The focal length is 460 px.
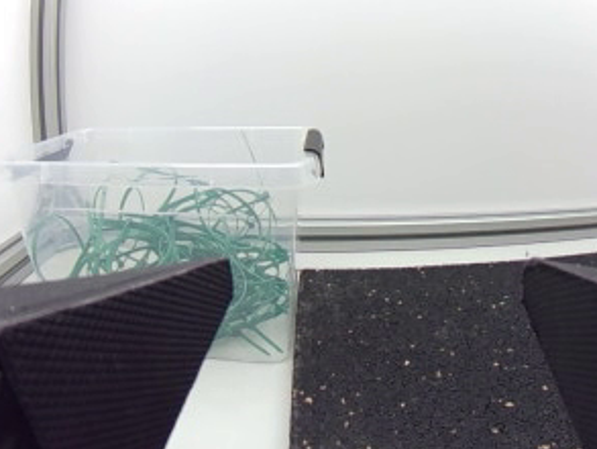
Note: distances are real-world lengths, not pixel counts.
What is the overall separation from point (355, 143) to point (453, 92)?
5.95 inches

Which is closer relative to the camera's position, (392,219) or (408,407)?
(408,407)

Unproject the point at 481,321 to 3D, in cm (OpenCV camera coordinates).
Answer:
(16.8, 9.6, 40.7)

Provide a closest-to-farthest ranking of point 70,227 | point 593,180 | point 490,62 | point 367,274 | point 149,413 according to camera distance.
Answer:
point 149,413 → point 70,227 → point 367,274 → point 490,62 → point 593,180

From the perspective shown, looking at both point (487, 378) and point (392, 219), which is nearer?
point (487, 378)

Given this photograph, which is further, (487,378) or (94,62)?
(94,62)

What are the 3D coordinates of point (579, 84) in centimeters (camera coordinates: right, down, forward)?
(40.9, -19.6, 56.3)

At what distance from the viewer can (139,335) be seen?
73mm

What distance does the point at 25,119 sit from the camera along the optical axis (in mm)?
556

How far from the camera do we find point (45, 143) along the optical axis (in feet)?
1.407

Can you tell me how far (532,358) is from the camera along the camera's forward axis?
34.1 centimetres

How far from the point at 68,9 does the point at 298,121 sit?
0.381 metres

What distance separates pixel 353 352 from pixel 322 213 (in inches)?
11.68

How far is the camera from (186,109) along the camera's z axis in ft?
1.987

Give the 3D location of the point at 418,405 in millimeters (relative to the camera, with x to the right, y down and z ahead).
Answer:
(81, 133, 311)

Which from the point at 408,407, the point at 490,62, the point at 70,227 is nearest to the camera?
the point at 408,407

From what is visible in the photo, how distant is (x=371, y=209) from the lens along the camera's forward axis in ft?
2.113

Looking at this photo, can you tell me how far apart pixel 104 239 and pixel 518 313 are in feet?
1.246

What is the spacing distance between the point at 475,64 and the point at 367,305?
0.358 m

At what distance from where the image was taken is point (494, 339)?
0.378m

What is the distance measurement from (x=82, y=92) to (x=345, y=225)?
42.1 centimetres

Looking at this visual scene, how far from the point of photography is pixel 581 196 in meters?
0.625

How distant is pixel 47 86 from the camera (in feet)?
1.831
